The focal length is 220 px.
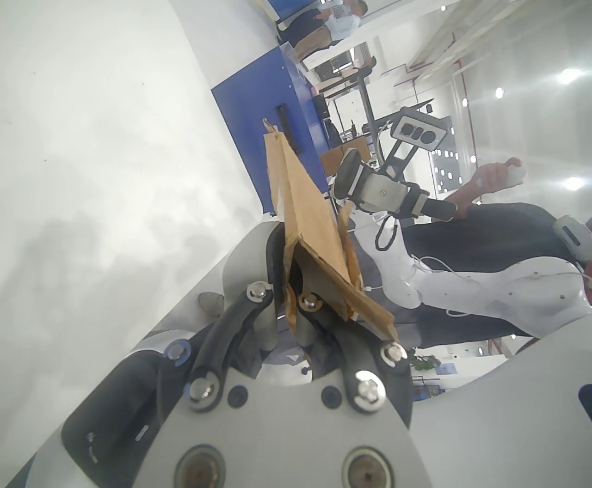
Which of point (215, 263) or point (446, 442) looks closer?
point (446, 442)

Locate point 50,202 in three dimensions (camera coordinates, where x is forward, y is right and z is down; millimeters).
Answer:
(219, -253, -44)

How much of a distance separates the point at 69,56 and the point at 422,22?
7410mm

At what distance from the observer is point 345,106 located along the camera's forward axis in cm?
443.1

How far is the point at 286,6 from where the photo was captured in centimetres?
350.3

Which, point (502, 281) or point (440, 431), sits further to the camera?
point (502, 281)

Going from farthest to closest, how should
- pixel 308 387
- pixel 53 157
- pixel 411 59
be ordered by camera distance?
pixel 411 59, pixel 53 157, pixel 308 387

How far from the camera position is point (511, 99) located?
4343 millimetres

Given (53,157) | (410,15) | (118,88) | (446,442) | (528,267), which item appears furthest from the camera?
(410,15)

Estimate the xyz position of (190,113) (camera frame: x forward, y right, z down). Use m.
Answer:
(0.466, -0.208, -0.281)

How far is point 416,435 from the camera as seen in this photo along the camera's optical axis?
282 millimetres

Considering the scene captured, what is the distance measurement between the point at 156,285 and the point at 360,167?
0.315 m

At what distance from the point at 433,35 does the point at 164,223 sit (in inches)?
309.87

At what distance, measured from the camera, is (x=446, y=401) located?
30.2cm

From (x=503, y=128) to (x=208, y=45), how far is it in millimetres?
6456

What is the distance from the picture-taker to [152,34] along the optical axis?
408 mm

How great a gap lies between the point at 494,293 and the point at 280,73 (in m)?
0.702

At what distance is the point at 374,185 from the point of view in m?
0.294

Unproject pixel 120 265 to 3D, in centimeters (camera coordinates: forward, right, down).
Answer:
(27.1, -21.0, 2.7)

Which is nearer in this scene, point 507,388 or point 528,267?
point 507,388

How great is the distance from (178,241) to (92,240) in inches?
4.84

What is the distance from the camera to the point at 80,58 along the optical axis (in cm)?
27.3

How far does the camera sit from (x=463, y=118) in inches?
220.47
